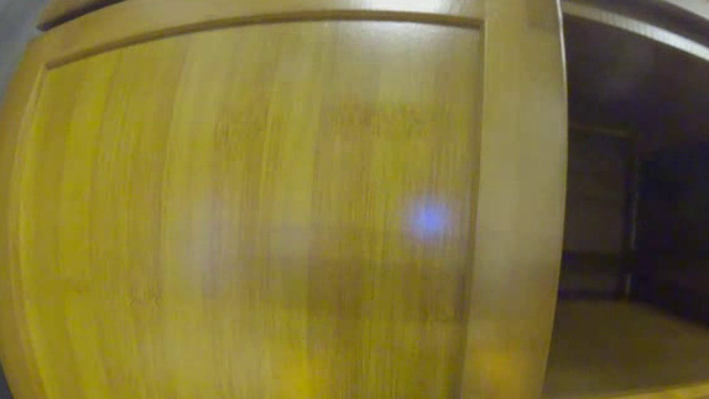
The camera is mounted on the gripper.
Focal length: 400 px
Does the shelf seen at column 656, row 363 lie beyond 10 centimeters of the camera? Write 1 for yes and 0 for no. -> 1
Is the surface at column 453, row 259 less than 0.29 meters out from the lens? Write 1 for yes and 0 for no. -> 1
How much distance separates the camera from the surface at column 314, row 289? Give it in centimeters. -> Looks like 14.0 centimeters.
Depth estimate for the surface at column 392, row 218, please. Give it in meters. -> 0.139 meters or so.
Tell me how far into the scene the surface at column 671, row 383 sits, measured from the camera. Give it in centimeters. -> Somewhere near 15.5 centimeters.
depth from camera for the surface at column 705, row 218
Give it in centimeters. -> Looks like 30.8 centimeters.
